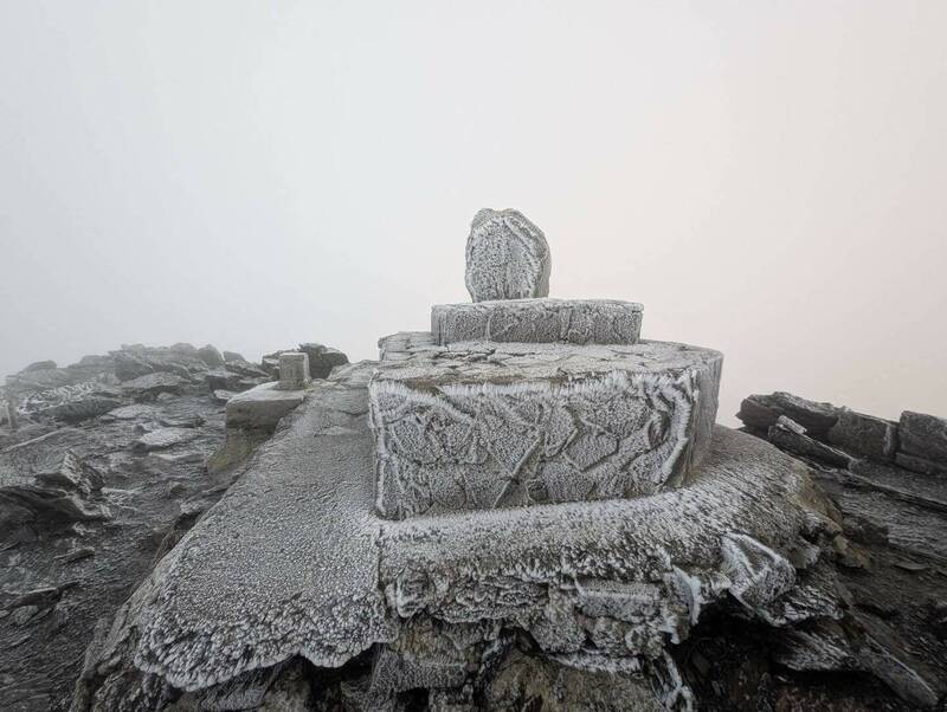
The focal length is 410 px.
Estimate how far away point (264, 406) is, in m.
2.218
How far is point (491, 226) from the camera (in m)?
1.843
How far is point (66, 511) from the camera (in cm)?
171.1
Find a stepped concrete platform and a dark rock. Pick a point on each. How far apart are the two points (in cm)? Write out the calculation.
Stepped concrete platform: pixel (466, 563), depth ≈ 93.0 cm
Dark rock: pixel (788, 408), depth ≈ 213.7 cm
Difference in the image plane ≈ 168.0 cm
Depth difference = 213.7 − 93.0 = 120.7 cm
Straight-line distance = √(difference in the image plane² + depth difference²) = √(168.0² + 120.7²) = 206.9 cm
